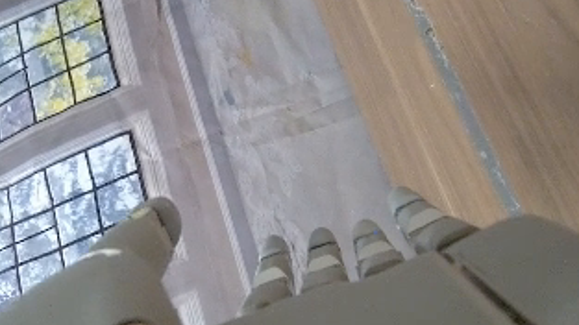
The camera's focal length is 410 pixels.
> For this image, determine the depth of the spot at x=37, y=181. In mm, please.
552
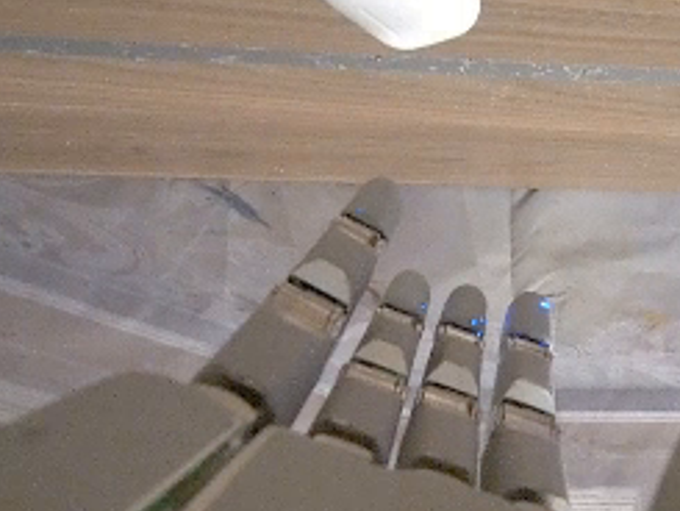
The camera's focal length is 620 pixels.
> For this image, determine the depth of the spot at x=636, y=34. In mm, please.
268
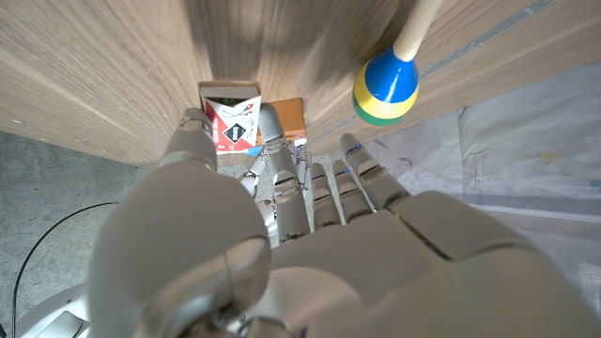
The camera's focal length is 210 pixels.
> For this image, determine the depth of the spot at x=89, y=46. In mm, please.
131
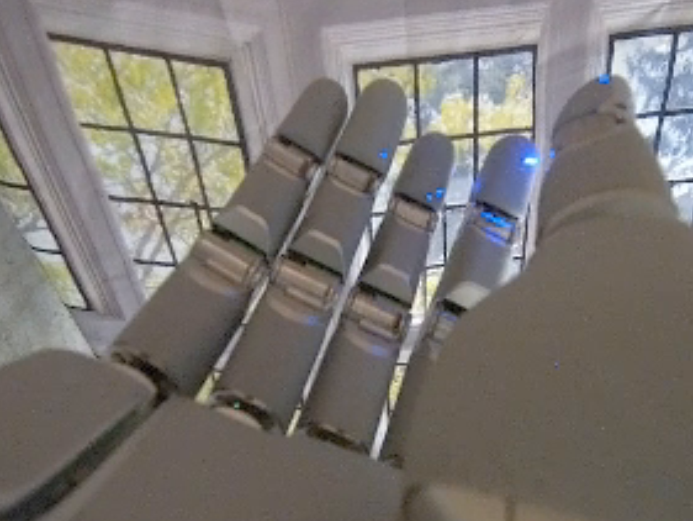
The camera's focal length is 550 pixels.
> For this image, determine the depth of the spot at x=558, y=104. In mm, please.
524
